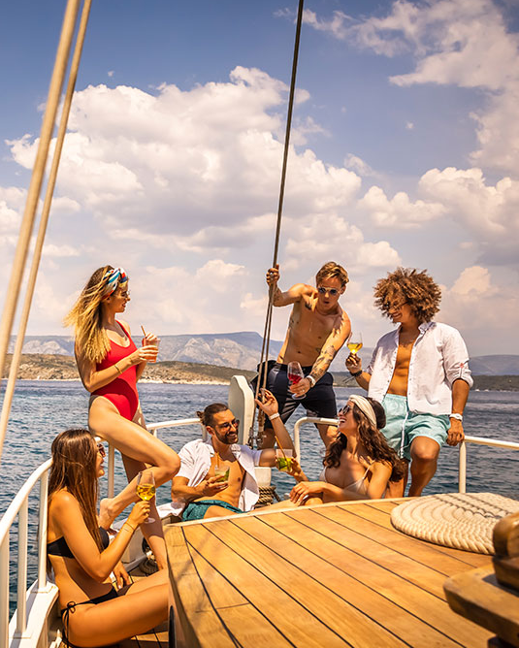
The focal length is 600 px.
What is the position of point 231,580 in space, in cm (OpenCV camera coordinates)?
(-7, 63, 145)

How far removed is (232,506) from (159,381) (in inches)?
2734

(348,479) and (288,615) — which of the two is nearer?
(288,615)

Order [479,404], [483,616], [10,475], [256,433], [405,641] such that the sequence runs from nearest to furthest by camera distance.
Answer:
[483,616] < [405,641] < [256,433] < [10,475] < [479,404]

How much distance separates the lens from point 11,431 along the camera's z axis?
96.7 ft

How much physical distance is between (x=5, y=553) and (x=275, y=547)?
767 millimetres

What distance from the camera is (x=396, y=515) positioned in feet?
6.41

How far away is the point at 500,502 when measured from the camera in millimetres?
1934

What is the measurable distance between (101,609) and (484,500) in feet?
5.11

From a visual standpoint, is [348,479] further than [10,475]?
No

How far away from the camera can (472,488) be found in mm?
21060

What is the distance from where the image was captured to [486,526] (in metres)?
1.73

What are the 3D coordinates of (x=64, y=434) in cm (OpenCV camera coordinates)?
(-83, 47, 251)

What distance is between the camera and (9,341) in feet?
2.79

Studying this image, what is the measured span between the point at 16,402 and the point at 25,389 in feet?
50.6

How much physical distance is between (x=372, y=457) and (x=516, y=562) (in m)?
2.32

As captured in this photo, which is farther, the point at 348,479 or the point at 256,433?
the point at 256,433

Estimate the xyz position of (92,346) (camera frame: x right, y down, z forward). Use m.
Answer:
(-0.84, 0.12, 3.01)

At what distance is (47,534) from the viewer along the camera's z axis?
2380 mm

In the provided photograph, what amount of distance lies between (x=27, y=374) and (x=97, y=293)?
67.3m

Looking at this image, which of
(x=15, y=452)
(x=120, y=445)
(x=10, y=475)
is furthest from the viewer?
(x=15, y=452)

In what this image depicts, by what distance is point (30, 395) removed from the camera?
168ft

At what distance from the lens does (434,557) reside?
1610 millimetres
